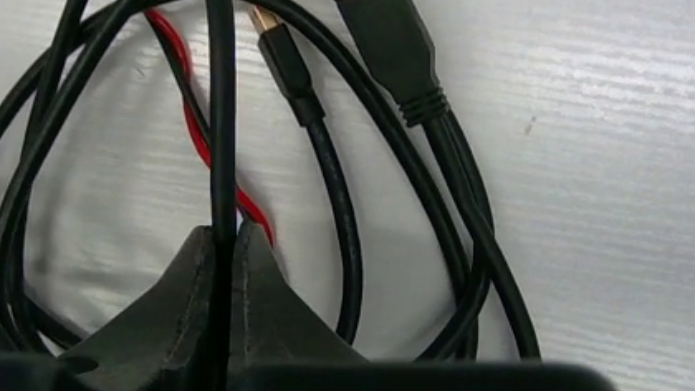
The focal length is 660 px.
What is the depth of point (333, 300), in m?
0.185
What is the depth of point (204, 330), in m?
0.087
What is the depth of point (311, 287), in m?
0.186
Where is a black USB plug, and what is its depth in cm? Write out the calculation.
Pixel: (376, 7)
Opposite edges: (355, 42), (417, 12)
Apparent span = √((417 − 355)² + (42 − 12)²) = 69 px
True span ≈ 1.6 cm
Distance = focal length × true span ÷ apparent span = 660 × 1.6 ÷ 69 = 15.3 cm
